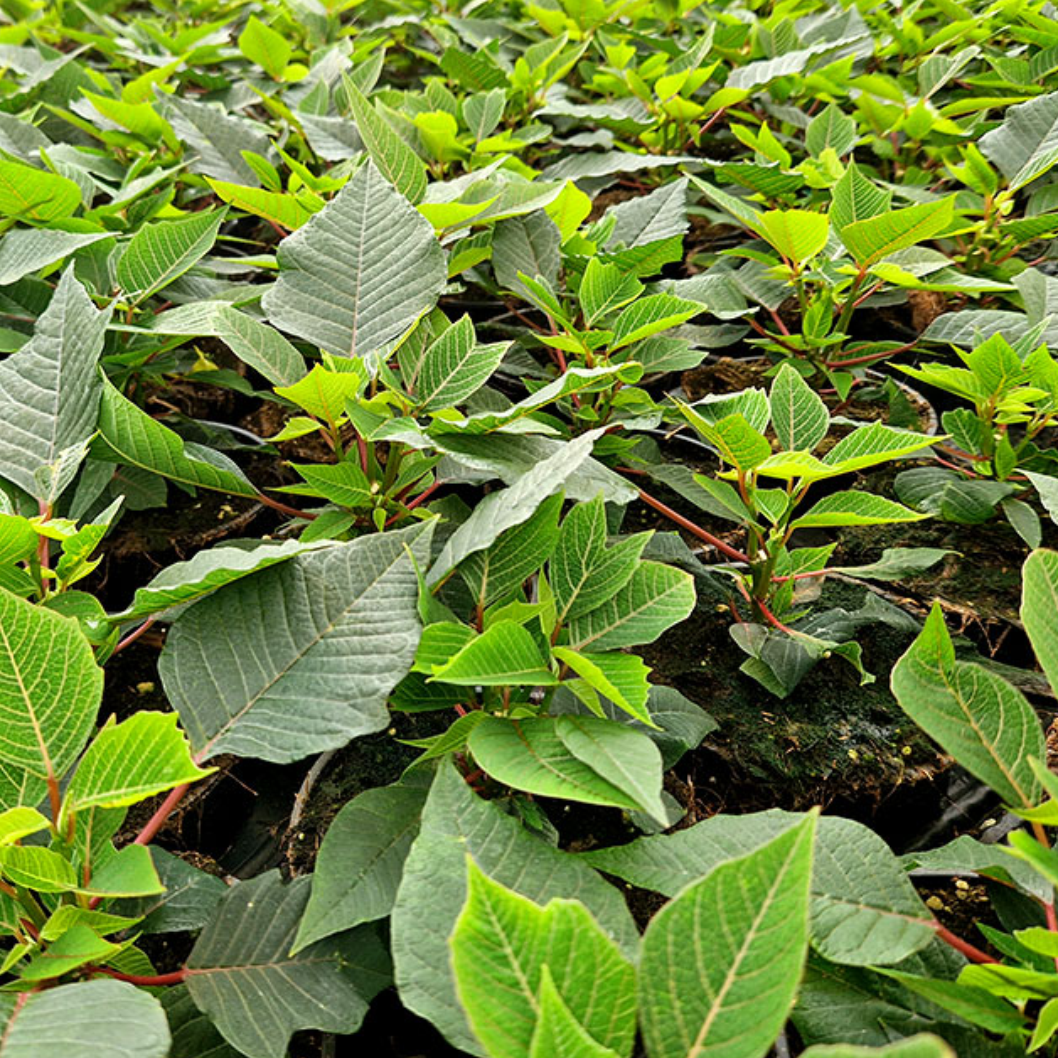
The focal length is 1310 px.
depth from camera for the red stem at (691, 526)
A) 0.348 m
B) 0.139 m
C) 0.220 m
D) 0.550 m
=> D
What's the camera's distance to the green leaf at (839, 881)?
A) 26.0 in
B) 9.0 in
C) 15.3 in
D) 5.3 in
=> C
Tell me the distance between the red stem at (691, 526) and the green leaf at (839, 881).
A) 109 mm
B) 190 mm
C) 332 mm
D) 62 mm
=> B
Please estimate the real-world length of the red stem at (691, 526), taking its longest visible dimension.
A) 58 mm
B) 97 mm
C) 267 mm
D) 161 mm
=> A
